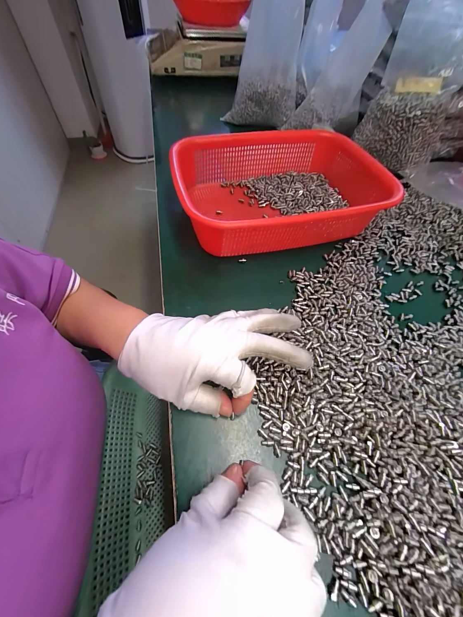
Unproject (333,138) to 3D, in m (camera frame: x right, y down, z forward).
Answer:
(0.161, -0.272, 0.386)

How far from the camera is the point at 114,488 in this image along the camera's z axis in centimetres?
29.9

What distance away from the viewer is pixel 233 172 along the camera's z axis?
418 millimetres

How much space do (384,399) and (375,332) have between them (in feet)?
0.243

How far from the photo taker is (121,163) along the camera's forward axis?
2.080m

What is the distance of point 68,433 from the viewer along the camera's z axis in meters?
0.206

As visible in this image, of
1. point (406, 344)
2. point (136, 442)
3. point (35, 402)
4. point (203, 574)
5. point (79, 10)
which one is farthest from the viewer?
point (79, 10)

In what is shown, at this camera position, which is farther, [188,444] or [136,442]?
[136,442]

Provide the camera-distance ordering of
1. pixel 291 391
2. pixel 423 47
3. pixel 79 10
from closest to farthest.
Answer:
pixel 291 391 < pixel 423 47 < pixel 79 10

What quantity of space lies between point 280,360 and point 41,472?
0.195 metres

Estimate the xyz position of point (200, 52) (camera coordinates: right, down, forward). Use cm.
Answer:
(-9.4, -77.8, 70.0)

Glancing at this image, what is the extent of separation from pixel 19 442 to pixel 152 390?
92 millimetres

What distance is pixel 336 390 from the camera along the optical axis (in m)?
0.236

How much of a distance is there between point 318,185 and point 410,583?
1.518 feet

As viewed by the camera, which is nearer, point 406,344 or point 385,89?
point 406,344

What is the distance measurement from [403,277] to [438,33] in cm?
39.5

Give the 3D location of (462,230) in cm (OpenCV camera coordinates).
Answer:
(34.0, -11.7, 37.5)

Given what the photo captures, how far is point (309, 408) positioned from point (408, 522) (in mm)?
91

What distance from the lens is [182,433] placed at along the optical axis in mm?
221

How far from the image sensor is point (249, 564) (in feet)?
0.436

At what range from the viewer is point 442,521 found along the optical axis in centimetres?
19.8

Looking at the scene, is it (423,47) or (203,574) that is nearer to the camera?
(203,574)

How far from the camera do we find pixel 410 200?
0.412 metres
